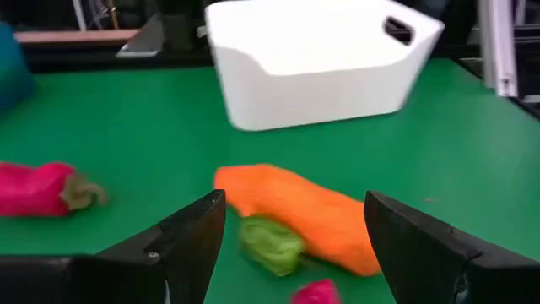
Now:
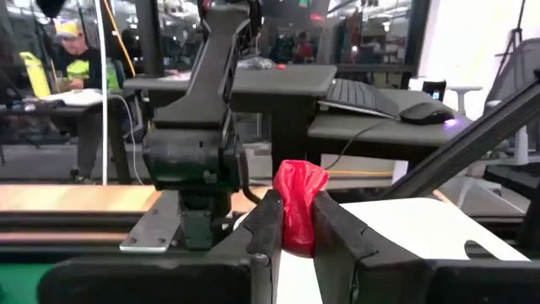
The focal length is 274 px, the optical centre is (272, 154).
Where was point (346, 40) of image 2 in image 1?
out of view
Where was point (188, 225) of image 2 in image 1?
[170, 31]
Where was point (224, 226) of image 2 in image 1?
[199, 35]
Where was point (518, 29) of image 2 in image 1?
out of view
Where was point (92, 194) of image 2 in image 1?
[78, 34]
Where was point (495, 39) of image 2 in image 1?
out of view
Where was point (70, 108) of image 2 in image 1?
out of view
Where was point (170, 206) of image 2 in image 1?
[153, 31]
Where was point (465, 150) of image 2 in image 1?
out of view
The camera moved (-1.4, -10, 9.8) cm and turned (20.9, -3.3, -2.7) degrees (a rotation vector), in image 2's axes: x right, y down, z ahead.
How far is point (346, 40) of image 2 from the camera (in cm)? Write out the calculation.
Match in image 1: out of view, so can't triangulate
Depth by eye ≈ 284.4 cm
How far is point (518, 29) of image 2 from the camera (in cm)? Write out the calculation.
Match in image 1: out of view, so can't triangulate
Depth by eye ≈ 217.2 cm
